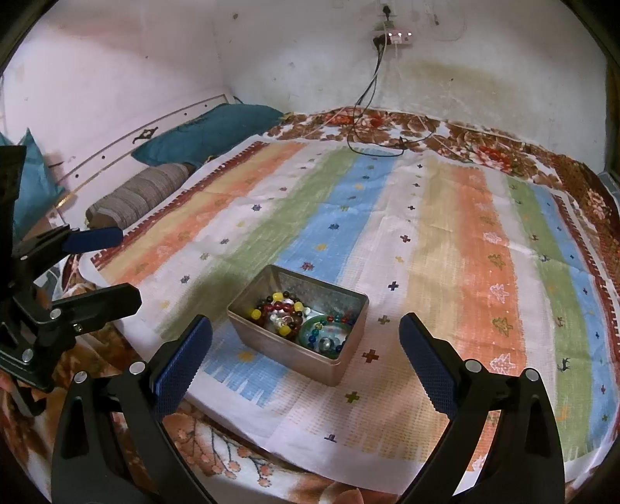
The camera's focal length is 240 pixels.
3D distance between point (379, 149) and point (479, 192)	374 millimeters.
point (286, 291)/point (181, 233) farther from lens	Point (181, 233).
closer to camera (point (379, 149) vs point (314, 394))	Point (314, 394).
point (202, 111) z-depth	1023 millimeters.
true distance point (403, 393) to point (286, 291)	203 millimeters.
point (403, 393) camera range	214 millimeters.
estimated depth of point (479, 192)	503 millimeters.
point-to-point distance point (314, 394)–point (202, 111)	1342 millimeters.
